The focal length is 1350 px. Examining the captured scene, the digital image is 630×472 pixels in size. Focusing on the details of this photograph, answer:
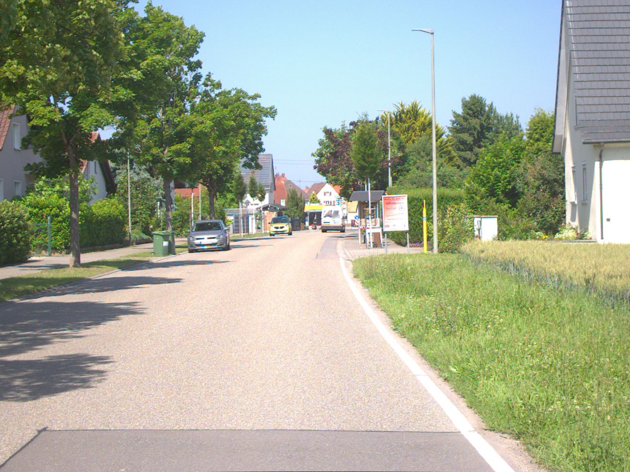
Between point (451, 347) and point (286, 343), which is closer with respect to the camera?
point (451, 347)

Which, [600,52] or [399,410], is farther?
[600,52]

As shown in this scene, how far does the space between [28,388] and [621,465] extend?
613cm

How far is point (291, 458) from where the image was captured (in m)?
8.48

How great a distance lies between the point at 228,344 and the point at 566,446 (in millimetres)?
7645

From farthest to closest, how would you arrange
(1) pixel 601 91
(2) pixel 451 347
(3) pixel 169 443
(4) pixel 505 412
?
1. (1) pixel 601 91
2. (2) pixel 451 347
3. (4) pixel 505 412
4. (3) pixel 169 443

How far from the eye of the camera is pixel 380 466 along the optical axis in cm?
829

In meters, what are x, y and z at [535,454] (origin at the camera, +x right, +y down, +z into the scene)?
(1.40, 1.39, 8.60)

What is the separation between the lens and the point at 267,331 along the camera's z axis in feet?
56.9

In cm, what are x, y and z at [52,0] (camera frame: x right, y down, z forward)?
(-476, -425, 2444)

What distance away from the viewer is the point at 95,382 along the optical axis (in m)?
12.1

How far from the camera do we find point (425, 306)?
62.7ft

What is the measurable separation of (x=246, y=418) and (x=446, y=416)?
1.54 meters

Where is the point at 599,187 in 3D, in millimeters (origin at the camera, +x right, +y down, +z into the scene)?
(10396, -1785, 49321)

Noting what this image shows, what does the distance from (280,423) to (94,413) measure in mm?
1427

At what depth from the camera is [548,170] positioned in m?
58.7

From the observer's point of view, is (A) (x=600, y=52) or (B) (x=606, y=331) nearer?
(B) (x=606, y=331)

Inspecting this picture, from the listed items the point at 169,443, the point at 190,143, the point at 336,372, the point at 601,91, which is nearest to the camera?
the point at 169,443

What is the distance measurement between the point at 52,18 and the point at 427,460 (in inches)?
713

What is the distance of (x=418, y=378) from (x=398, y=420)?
267 centimetres

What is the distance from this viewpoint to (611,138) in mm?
47316

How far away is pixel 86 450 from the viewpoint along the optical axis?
28.4 feet

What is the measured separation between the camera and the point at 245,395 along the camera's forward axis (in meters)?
11.3
